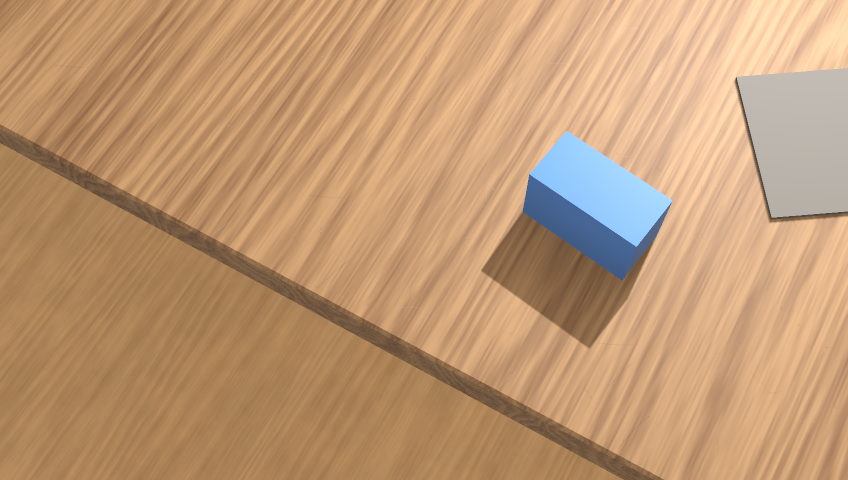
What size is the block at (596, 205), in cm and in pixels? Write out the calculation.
True size ≈ 6.8 cm
Edge pixels: (538, 165), (650, 242)
Size in pixels = √((650 − 538)² + (242 − 165)²) = 136 px
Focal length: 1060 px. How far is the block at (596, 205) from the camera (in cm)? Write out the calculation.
Depth = focal length × true size / size in pixels = 1060 × 6.8 / 136 = 53.0 cm
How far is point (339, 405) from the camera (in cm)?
116.6
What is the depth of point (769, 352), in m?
0.543
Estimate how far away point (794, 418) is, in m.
0.528
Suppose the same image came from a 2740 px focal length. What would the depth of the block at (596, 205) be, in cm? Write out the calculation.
Depth = focal length × true size / size in pixels = 2740 × 6.8 / 136 = 137.0 cm
